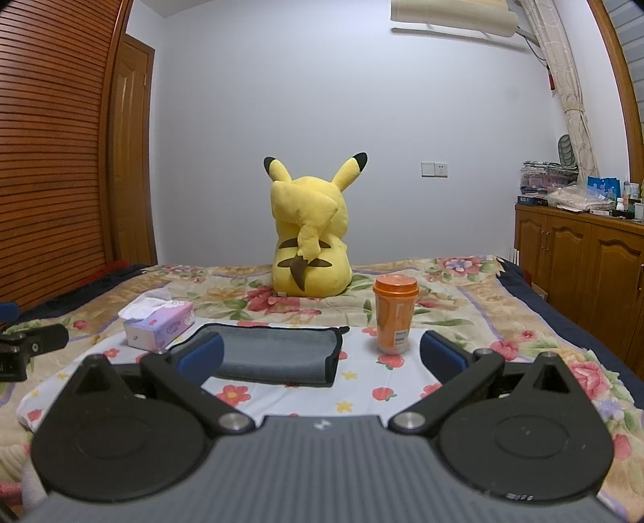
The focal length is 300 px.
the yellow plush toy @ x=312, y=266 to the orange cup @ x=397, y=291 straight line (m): 0.39
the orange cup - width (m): 0.07
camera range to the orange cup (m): 0.49
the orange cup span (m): 0.14
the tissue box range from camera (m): 0.50
